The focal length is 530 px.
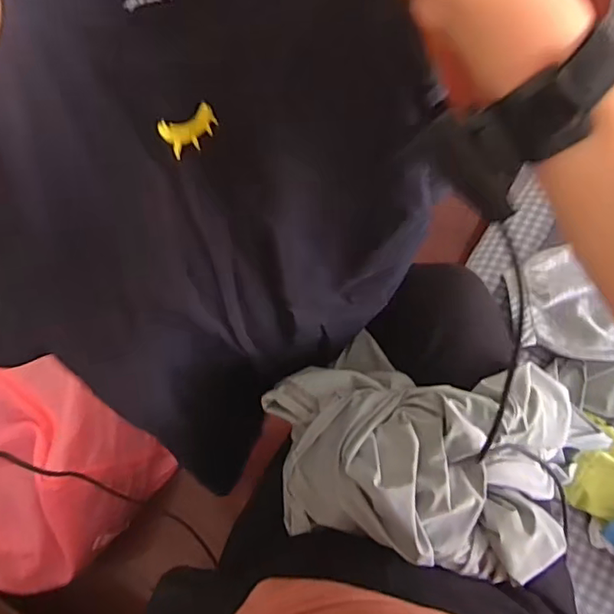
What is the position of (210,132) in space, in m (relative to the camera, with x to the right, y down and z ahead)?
(-0.074, -0.134, 0.409)

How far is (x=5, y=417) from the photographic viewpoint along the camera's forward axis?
82.2cm

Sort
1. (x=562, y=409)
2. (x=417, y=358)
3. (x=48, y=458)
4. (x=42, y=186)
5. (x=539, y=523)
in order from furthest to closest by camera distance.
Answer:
(x=48, y=458), (x=417, y=358), (x=562, y=409), (x=539, y=523), (x=42, y=186)

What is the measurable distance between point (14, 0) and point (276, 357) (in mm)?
419

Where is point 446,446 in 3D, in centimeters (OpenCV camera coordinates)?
(12.1, 12.1, 46.4)

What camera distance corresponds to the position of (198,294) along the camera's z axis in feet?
1.628

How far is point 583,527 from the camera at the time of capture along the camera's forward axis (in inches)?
24.88

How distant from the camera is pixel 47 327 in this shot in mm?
392

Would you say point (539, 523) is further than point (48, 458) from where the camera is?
No

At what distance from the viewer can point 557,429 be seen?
537 millimetres

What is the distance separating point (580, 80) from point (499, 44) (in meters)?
0.039

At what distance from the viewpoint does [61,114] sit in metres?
0.297

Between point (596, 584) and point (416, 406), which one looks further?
point (596, 584)

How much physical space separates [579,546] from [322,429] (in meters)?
0.361

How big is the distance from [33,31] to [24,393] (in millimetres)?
706

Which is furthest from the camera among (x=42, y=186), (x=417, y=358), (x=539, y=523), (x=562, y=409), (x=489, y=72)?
(x=417, y=358)

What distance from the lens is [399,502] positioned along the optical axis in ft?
1.394

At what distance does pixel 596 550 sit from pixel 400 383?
1.032ft

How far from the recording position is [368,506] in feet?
1.452

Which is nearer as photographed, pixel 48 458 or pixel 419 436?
pixel 419 436

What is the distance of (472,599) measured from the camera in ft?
1.476

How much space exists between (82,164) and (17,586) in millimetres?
791

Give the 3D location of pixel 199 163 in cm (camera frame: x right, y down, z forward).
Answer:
(-8.4, -11.2, 41.8)
